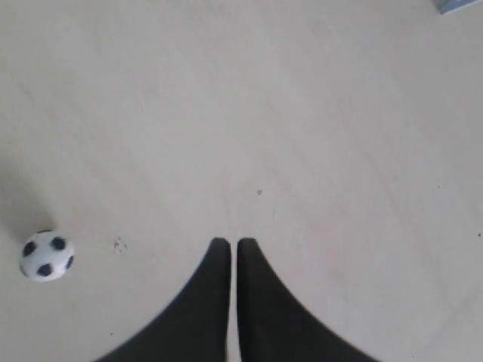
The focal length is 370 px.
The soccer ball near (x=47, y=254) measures 0.035 m across.
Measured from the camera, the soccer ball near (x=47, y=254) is 0.282 m away.
